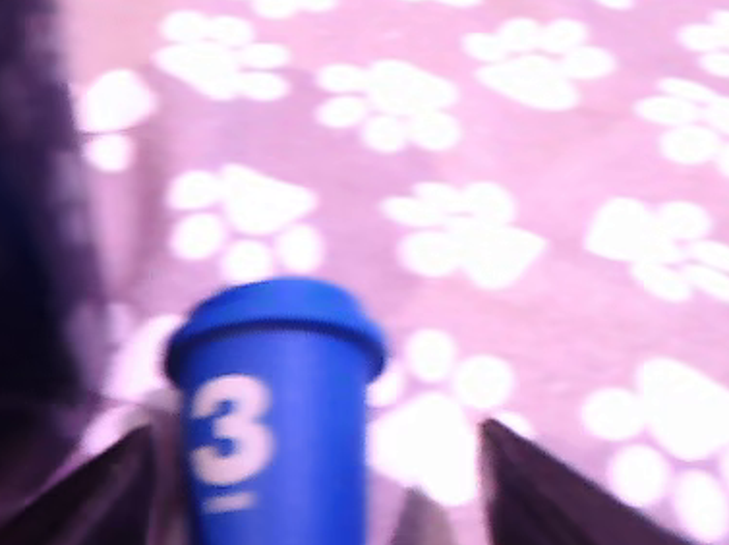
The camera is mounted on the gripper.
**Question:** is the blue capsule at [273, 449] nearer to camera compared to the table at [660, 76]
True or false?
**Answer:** True.

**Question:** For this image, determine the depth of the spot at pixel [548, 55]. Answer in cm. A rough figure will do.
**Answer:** It's roughly 22 cm from the lens.

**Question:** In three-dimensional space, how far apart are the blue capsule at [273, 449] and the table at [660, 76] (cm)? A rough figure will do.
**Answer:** Straight line: 15 cm.

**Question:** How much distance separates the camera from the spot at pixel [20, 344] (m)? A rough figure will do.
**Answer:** Estimated at 0.11 m.

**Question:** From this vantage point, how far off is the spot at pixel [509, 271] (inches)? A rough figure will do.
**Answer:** Close to 7 in.

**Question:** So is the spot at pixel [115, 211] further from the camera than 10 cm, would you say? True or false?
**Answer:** True.

